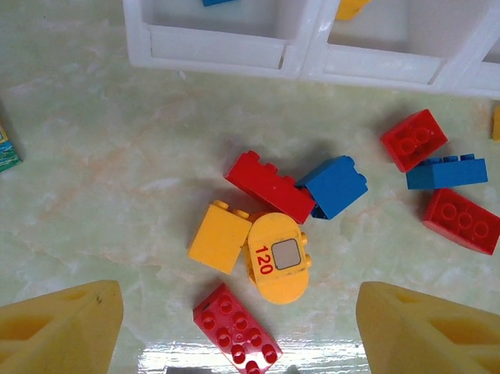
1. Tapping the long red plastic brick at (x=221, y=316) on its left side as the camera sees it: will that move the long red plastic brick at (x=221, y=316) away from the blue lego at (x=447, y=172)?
No
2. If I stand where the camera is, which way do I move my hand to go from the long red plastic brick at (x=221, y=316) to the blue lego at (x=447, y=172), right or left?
Right
